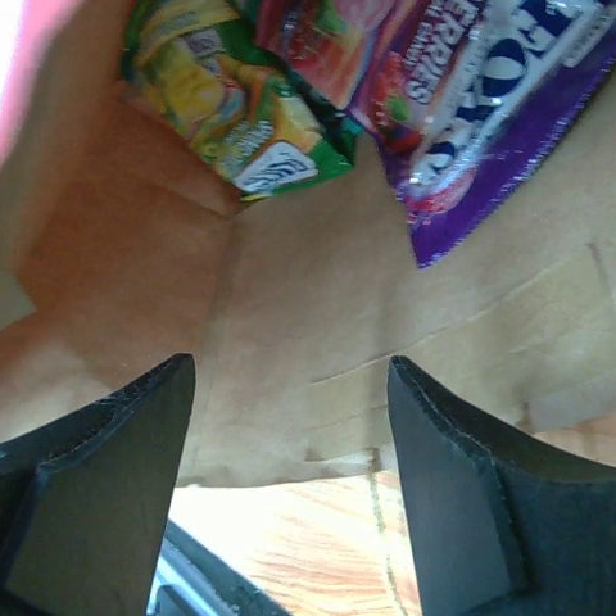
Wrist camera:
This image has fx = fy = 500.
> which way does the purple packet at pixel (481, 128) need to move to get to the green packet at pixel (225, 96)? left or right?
Left.
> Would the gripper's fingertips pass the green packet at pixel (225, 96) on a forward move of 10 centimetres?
No.
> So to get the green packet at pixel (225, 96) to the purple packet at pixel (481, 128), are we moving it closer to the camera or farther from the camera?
Closer.
